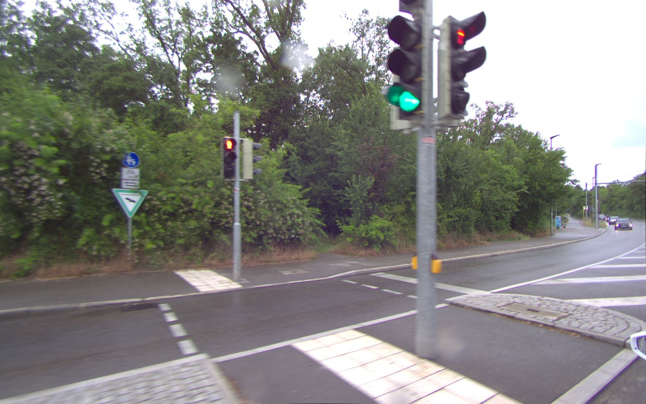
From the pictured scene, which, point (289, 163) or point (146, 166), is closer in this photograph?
point (146, 166)

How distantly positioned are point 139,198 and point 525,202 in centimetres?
2897

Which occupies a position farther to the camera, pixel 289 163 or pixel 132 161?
pixel 289 163

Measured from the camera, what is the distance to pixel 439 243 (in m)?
15.6

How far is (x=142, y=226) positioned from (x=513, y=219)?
95.3ft

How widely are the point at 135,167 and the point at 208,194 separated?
6.95 ft

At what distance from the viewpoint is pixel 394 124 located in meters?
3.59

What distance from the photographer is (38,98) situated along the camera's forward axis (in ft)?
25.4

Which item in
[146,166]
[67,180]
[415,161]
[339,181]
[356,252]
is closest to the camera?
[415,161]

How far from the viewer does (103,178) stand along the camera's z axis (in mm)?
9118

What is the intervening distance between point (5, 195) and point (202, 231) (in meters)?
4.58

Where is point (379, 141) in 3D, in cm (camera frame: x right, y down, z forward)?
(243, -275, 1504)

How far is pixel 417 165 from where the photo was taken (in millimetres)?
3301

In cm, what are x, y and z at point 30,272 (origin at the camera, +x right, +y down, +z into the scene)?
(-693, 154, 778)

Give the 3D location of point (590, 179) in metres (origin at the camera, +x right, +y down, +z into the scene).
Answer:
(35.01, -3.10, 43.67)

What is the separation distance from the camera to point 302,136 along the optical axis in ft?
72.0

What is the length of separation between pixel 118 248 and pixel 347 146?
30.0 ft

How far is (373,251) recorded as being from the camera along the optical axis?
12839 millimetres

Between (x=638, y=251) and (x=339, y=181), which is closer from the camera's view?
(x=638, y=251)

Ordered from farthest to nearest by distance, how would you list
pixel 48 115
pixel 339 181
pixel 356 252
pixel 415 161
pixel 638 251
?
pixel 339 181 → pixel 638 251 → pixel 356 252 → pixel 48 115 → pixel 415 161

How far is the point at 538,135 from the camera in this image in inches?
1046

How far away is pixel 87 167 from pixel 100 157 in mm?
396

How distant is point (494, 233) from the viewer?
2273 centimetres
